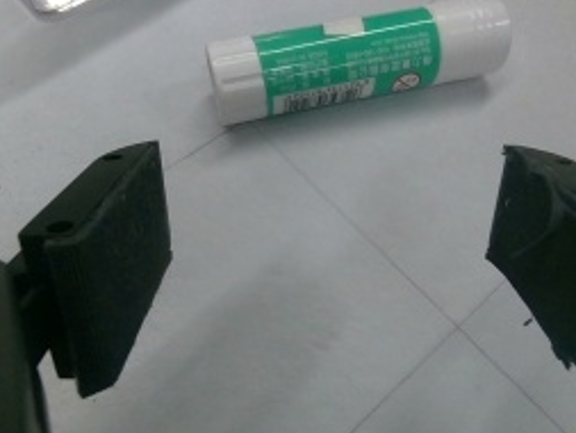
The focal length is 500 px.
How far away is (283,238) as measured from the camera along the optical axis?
0.14m

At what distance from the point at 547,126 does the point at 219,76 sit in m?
0.11

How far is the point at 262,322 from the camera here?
13.2cm

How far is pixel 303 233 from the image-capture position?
145 mm

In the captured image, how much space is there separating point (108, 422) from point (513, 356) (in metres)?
0.10

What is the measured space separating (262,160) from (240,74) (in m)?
0.03

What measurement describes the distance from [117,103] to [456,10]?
11.5 centimetres

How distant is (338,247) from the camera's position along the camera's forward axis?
143 millimetres

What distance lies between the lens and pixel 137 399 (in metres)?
0.12

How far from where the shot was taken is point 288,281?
0.14 m

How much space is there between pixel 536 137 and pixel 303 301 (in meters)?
0.10

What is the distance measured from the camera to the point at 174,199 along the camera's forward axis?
5.92 inches

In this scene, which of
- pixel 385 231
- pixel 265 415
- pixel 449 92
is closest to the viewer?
pixel 265 415

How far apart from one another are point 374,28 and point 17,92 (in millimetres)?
121

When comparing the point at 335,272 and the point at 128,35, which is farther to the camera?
the point at 128,35

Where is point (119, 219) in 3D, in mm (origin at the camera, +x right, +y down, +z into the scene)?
(-29, 1, 86)

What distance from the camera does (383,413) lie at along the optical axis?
0.398 ft

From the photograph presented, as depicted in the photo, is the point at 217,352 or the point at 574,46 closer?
the point at 217,352

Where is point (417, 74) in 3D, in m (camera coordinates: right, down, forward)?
(0.041, -0.045, 0.157)

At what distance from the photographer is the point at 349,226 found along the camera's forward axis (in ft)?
0.48

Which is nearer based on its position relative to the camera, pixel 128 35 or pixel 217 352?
pixel 217 352

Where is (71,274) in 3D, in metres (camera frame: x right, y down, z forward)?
(-0.032, 0.009, 0.074)

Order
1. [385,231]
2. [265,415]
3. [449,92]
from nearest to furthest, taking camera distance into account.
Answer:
1. [265,415]
2. [385,231]
3. [449,92]
